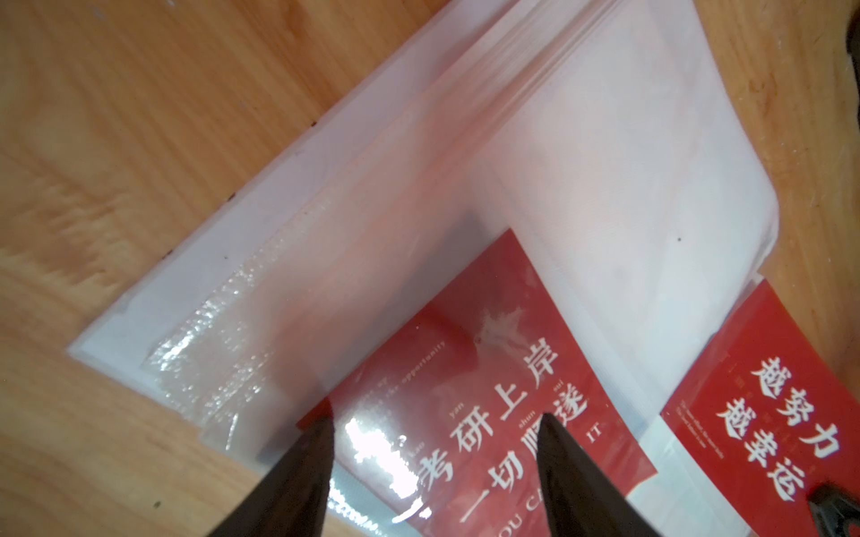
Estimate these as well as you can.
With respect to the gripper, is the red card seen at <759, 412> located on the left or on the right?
Right.
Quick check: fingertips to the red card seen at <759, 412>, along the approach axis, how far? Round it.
6 cm from the fingertips.
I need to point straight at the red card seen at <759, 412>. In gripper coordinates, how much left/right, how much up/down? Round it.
Shift 19 cm right and 7 cm down.
